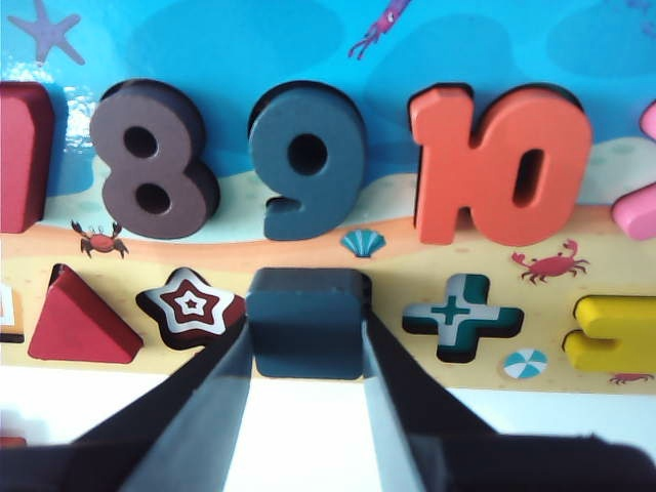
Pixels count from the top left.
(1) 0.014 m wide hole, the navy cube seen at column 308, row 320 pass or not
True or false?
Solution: False.
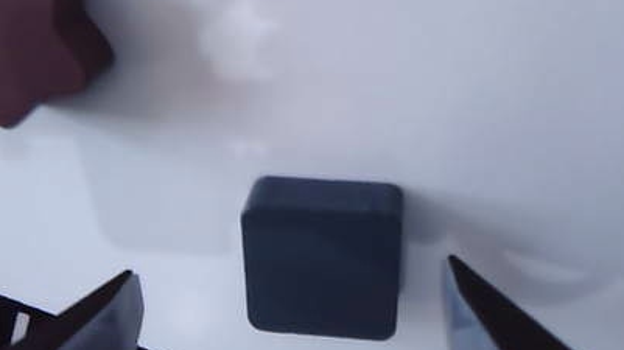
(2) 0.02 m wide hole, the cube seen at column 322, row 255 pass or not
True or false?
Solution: False.
